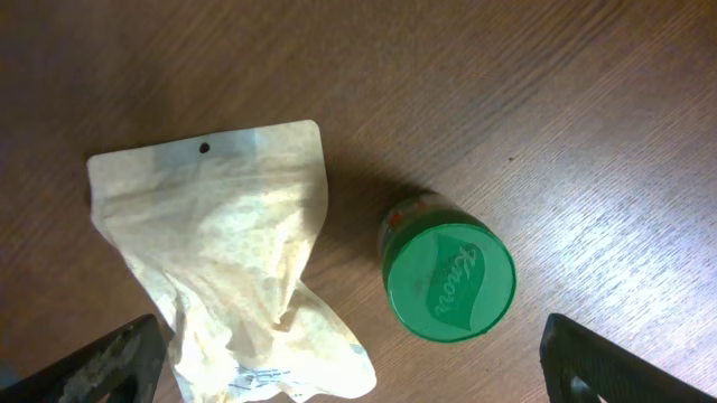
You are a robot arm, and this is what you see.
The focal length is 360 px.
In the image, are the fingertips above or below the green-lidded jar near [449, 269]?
Below
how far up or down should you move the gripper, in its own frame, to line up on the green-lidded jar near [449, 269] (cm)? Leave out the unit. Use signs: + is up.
-3.6
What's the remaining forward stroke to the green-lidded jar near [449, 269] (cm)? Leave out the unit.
8.0
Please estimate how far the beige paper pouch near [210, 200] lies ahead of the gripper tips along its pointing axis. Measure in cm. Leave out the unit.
13.6
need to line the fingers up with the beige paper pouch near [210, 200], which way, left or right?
left
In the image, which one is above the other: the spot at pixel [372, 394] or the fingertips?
The fingertips
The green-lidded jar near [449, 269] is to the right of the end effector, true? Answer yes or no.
Yes
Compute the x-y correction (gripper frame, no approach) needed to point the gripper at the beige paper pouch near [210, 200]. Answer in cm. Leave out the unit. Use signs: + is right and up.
(-9.3, -2.4)
